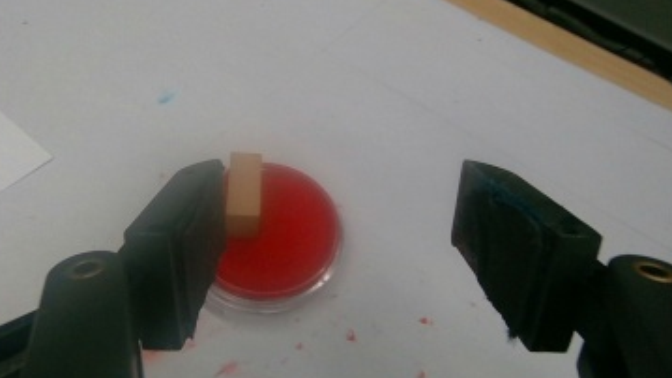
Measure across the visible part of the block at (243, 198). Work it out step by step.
Actual size ≈ 4.0 cm
Edges: (241, 237), (246, 153)
Apparent size = √((246 − 241)² + (237 − 153)²) = 84 px
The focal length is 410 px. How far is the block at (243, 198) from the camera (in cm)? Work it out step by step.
Depth = focal length × actual size ÷ apparent size = 410 × 4.0 ÷ 84 = 19.5 cm
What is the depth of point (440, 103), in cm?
29.8
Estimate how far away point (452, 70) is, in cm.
32.4
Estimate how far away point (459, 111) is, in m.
0.297
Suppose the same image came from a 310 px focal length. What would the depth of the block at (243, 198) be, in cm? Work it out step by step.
Depth = focal length × actual size ÷ apparent size = 310 × 4.0 ÷ 84 = 14.8 cm
